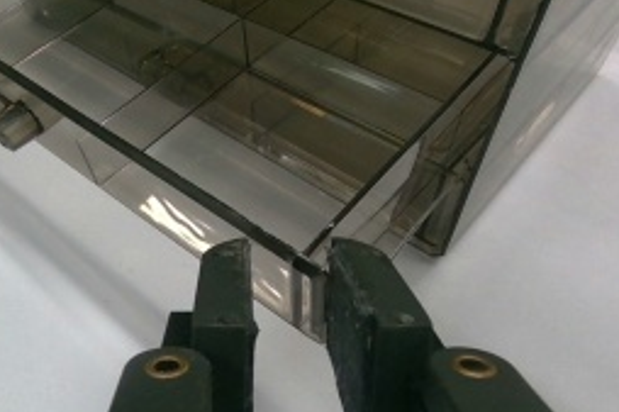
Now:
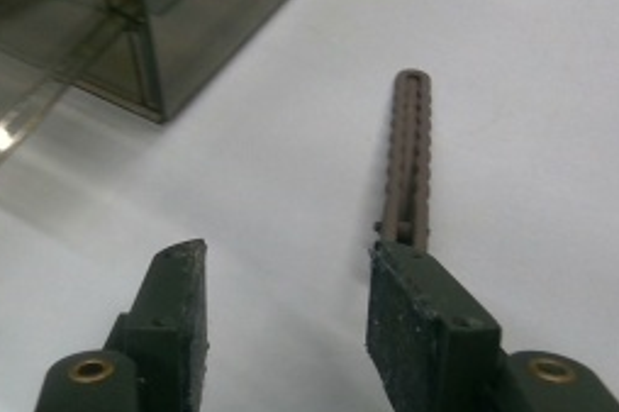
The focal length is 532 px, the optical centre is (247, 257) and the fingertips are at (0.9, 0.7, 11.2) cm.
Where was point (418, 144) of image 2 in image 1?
out of view
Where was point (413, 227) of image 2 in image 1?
out of view
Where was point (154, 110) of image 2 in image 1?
[429, 243]
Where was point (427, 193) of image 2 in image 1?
out of view
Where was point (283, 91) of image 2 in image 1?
[549, 236]
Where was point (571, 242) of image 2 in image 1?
out of view
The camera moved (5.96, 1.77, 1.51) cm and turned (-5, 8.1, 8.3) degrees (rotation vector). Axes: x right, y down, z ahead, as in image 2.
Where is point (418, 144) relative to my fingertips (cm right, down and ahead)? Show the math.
Match in image 1: out of view, so can't triangulate
Estimated depth: about 14.6 cm
Right of the camera = (x - centre x) * depth / focal length = (418 - 247) * 14.6 / 532 = 4.7 cm
Down from the camera = (y - centre y) * depth / focal length = (144 - 257) * 14.6 / 532 = -3.1 cm
From the fingertips = (right, down, depth) - fingertips = (4.7, -3.1, 14.6) - (0.9, 0.7, 11.2) = (3.8, -3.8, 3.4) cm
Between the fingers? no
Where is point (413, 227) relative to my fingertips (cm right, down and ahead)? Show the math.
Match in image 1: out of view, so can't triangulate
Estimated depth: about 12.3 cm
Right of the camera = (x - centre x) * depth / focal length = (413 - 247) * 12.3 / 532 = 3.8 cm
Down from the camera = (y - centre y) * depth / focal length = (227 - 257) * 12.3 / 532 = -0.7 cm
From the fingertips = (right, down, depth) - fingertips = (3.8, -0.7, 12.3) - (0.9, 0.7, 11.2) = (2.9, -1.4, 1.1) cm
Between the fingers? maybe
